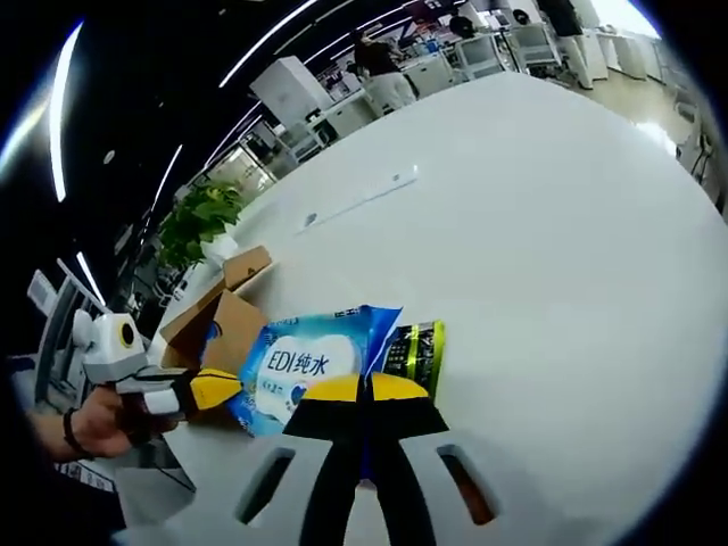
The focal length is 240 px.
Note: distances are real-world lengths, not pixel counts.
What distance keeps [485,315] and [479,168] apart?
0.227m

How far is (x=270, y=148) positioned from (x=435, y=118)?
5.951 meters

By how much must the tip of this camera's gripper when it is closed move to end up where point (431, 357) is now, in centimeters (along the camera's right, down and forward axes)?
(4.3, 1.7, 5.3)

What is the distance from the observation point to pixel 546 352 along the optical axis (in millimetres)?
132

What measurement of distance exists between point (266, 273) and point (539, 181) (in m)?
0.509

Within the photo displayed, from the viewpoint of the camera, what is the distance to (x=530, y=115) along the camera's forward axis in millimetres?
305

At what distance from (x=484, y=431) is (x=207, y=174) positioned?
7.010 meters

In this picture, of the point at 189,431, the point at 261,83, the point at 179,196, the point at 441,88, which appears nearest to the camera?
the point at 189,431

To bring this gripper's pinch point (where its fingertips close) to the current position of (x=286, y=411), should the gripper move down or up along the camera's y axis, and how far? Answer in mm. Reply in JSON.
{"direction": "down", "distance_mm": 44}

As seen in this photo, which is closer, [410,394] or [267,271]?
[410,394]

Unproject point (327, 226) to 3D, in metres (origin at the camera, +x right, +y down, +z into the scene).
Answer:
(-0.072, -0.079, 0.444)

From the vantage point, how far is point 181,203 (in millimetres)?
572

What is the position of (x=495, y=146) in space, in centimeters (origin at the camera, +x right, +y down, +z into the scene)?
(21.0, -19.8, 31.0)

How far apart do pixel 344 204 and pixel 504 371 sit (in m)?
0.407

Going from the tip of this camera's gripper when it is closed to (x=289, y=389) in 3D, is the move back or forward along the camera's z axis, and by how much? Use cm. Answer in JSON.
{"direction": "forward", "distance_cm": 2.2}

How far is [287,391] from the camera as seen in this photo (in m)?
0.149

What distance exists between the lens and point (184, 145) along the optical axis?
387.2 centimetres

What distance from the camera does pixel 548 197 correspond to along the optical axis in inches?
7.97

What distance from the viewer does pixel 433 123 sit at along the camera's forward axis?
0.493m

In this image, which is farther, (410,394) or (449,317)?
(449,317)

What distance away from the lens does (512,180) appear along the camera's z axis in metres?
0.250

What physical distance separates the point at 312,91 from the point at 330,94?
0.453 m

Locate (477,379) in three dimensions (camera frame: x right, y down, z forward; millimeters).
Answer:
(85, 84, 154)

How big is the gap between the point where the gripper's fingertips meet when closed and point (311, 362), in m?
0.054

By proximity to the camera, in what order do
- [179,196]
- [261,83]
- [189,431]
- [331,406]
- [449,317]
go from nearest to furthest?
[331,406] < [449,317] < [189,431] < [261,83] < [179,196]

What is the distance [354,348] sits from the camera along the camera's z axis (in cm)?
13.7

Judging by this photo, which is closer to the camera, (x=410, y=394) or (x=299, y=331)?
(x=410, y=394)
